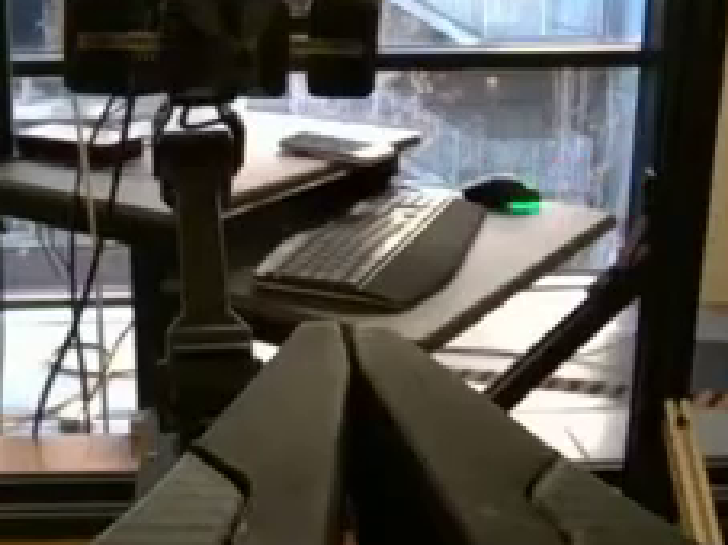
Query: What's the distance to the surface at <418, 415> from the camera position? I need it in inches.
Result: 3.3 inches or so.
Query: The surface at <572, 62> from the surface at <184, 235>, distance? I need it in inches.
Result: Straight line: 121.1 inches.
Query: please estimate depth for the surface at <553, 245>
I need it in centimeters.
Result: I'd say 141.7 centimeters.
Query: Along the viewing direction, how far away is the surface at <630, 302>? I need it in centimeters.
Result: The depth is 83.7 centimeters.
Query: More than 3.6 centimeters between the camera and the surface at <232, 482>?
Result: Yes.
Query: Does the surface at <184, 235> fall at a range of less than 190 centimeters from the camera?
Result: Yes.
